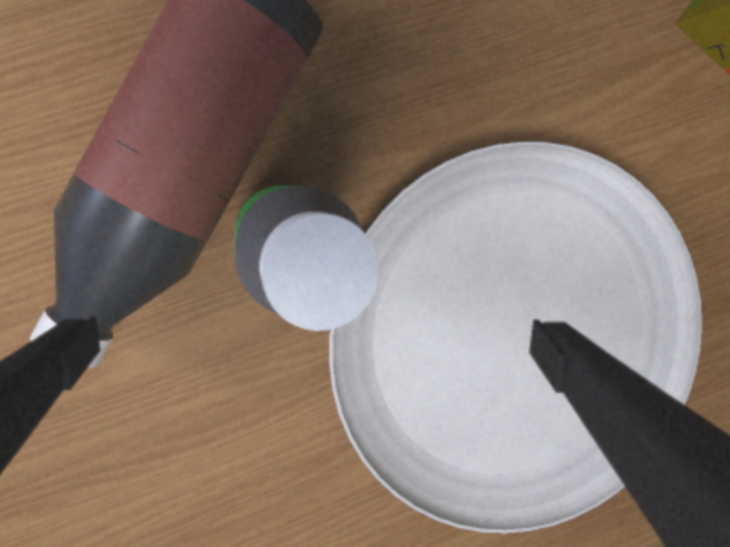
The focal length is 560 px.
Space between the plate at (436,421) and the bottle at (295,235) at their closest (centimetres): 1.4
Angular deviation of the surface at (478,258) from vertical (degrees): 90
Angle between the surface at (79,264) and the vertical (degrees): 57
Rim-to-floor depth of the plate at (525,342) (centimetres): 1.4
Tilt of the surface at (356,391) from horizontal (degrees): 20
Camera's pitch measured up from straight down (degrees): 16
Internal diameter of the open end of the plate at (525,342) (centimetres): 20.2
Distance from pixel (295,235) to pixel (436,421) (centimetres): 19.9
